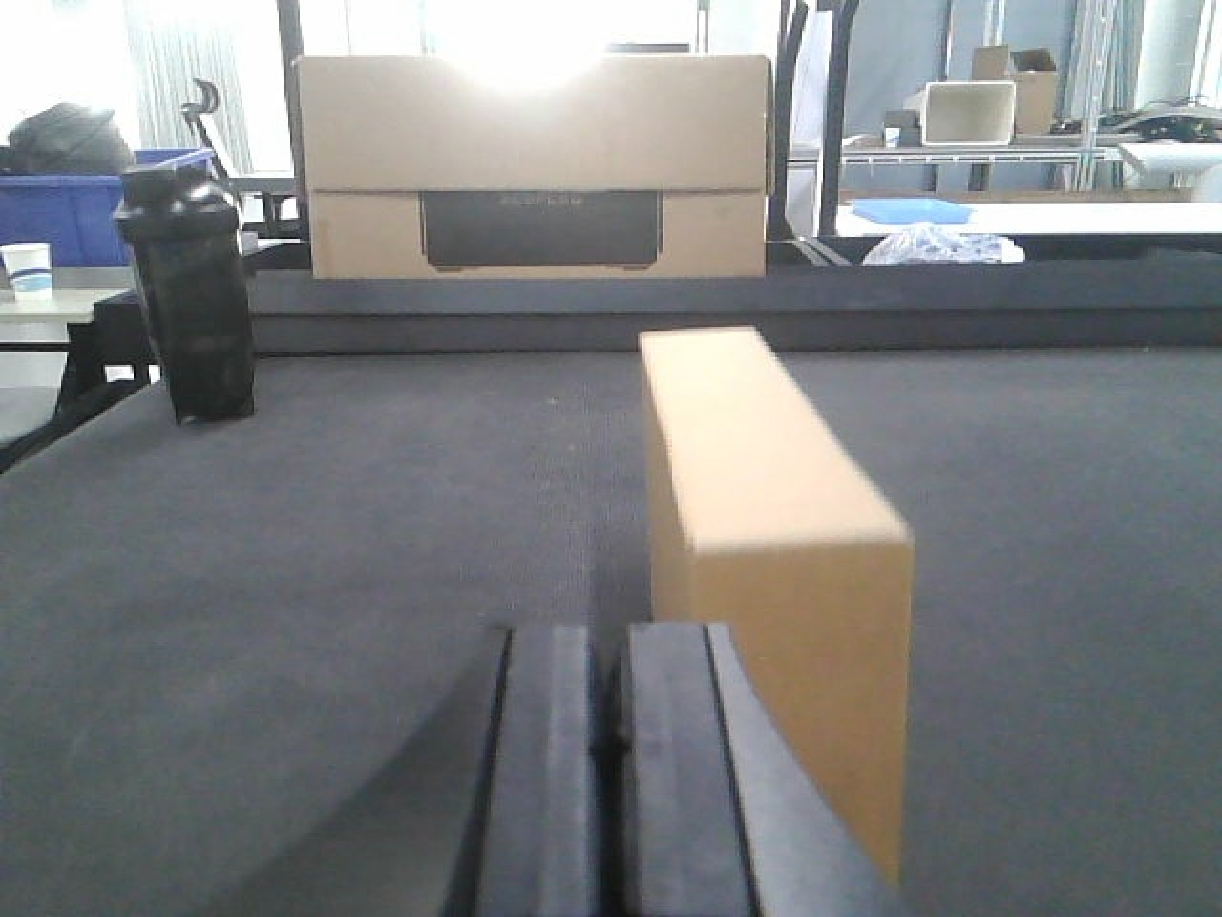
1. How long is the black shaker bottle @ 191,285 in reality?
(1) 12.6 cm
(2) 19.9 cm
2
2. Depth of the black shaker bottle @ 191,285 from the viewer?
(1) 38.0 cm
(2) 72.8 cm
2
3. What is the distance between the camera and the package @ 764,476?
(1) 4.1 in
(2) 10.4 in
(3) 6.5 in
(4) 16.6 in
2
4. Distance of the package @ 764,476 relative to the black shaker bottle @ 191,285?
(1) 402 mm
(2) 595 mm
2
